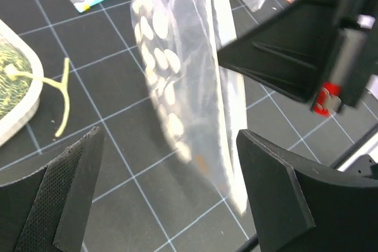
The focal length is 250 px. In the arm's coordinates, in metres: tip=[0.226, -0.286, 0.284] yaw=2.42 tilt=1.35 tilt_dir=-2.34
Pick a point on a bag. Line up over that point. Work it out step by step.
Bag: at (166, 72)
Going straight down, the gripper lands at: (136, 192)
Gap right in the picture ~ 0.011 m
Gap up in the picture ~ 0.101 m
Picture right, in the arm's axes = (cos(yaw), sin(yaw)) = (cos(2.42), sin(2.42)) = (-0.751, 0.661)
Picture up, in the arm's axes = (-sin(yaw), cos(yaw)) = (-0.661, -0.751)
Move = gap right * picture right + gap up * picture up = 0.011 * (-0.751, 0.661) + 0.101 * (-0.661, -0.751) = (-0.075, -0.069) m
Target = tip + move = (0.226, -0.286) + (-0.075, -0.069) = (0.151, -0.355) m
Distance to move = sqrt((-0.075)**2 + (-0.069)**2) = 0.102 m
Lined up to begin with (within 0.02 m)? 0.102 >= 0.02, so no
